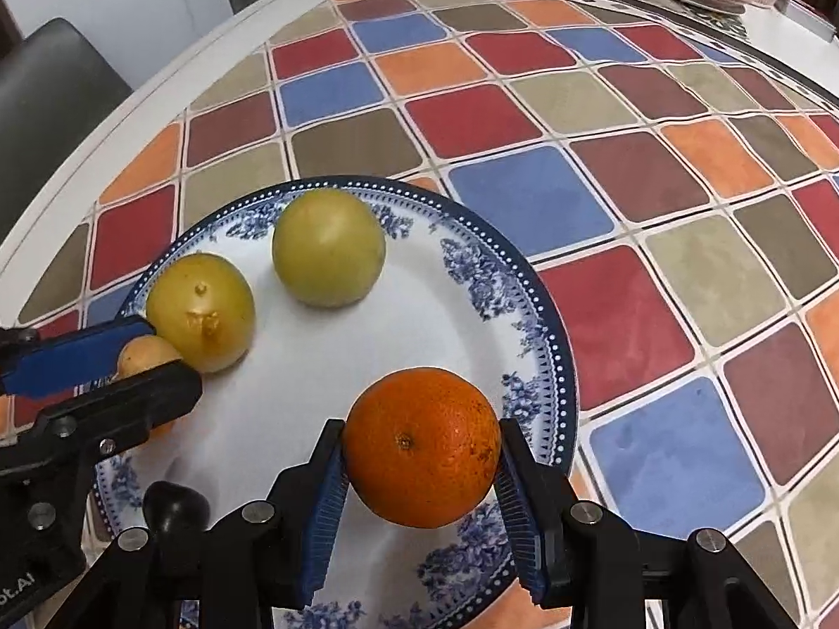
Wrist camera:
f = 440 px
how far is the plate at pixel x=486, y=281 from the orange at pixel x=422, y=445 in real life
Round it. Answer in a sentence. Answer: My estimate is 4 in.
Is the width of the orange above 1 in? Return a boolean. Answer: true
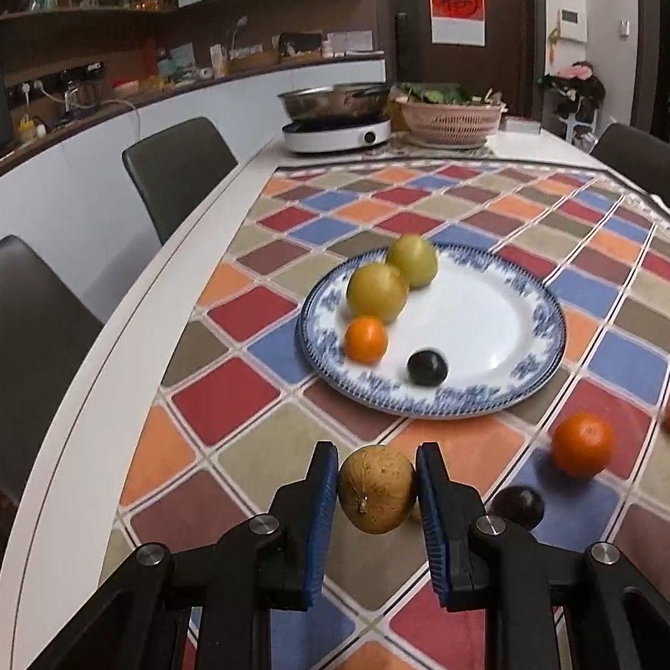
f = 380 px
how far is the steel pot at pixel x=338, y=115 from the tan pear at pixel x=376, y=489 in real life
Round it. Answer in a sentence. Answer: My estimate is 31 in.
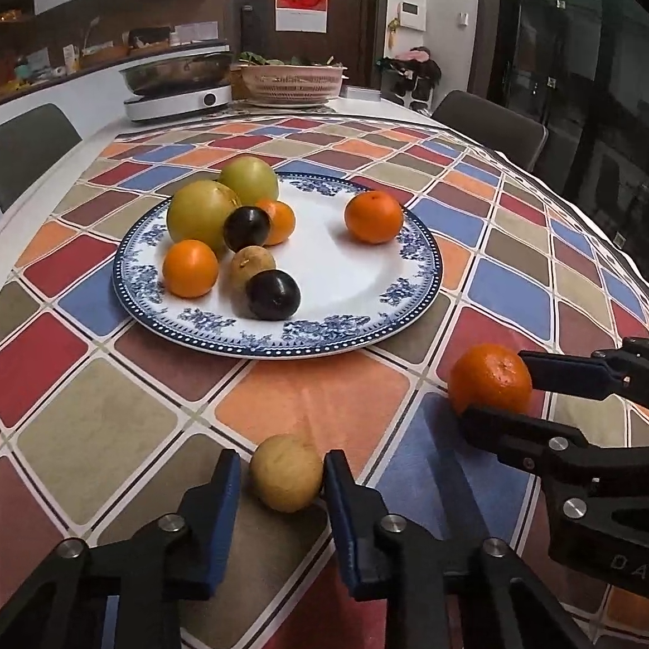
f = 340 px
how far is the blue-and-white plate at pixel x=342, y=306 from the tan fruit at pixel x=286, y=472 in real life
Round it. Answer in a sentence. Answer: My estimate is 4 in.
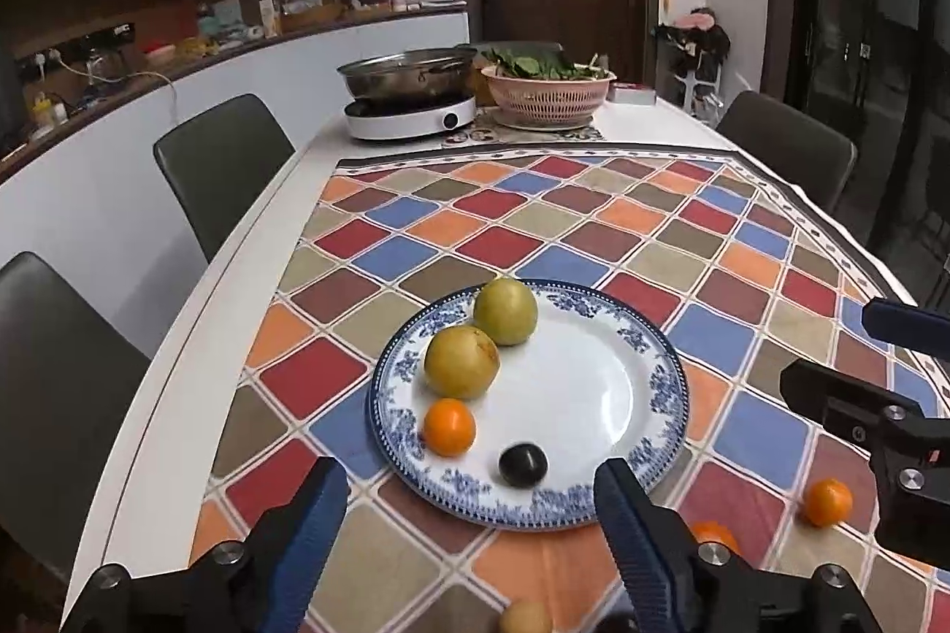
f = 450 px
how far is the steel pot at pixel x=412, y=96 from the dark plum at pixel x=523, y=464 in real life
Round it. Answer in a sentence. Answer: My estimate is 26 in.
